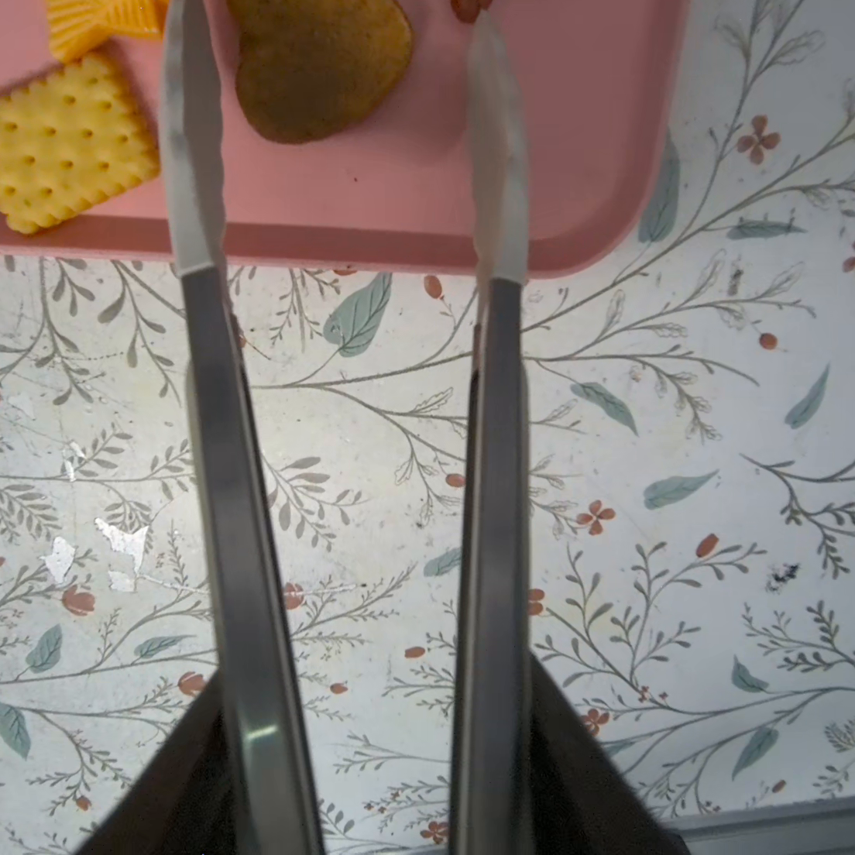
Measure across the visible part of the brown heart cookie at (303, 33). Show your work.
Actual size ≈ 4.7 cm
Edges: (237, 42), (408, 21)
Size in the image = √((408 − 237)² + (42 − 21)²) = 172 px
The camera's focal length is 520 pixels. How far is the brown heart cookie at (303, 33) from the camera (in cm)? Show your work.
Depth = focal length × actual size ÷ size in the image = 520 × 4.7 ÷ 172 = 14.2 cm
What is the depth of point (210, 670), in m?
0.216
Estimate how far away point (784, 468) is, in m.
0.216
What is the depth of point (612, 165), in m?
0.170
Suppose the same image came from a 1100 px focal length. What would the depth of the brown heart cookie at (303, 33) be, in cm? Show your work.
Depth = focal length × actual size ÷ size in the image = 1100 × 4.7 ÷ 172 = 30.1 cm
